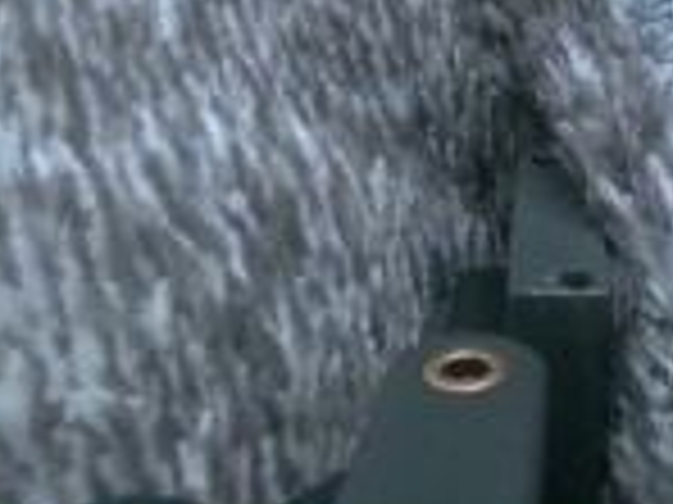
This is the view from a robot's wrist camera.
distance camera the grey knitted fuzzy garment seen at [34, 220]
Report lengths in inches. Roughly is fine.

~6 inches.

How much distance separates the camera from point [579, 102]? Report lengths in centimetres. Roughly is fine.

~10 centimetres.

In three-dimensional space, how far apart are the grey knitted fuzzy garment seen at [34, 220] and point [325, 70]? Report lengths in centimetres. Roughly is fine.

~5 centimetres.

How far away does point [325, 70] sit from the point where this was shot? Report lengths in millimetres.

~168 millimetres.

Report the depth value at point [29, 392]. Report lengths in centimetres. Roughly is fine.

~14 centimetres.

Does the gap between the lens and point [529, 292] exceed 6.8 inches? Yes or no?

No.

